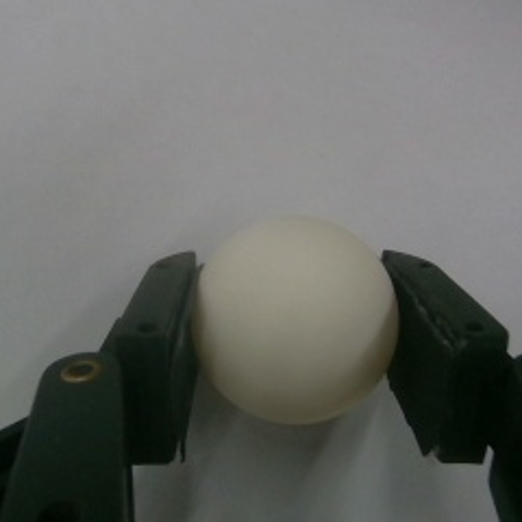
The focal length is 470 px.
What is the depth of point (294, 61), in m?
0.168
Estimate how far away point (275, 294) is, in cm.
7.6
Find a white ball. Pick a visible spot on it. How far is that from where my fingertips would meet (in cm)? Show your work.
Where the fingertips would meet: at (281, 292), depth ≈ 11.4 cm
White ball: at (296, 307), depth ≈ 7.5 cm
Ahead = object depth − fingertip depth = 7.5 − 11.4 = -3.9 cm
Right of the fingertips ≈ -0.1 cm
Down from the fingertips ≈ 0.0 cm
Straight-line distance = √(ahead² + right² + down²) = √((-3.9)² + (-0.1)² + 0.0²) = 3.9 cm
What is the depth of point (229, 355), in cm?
7.9
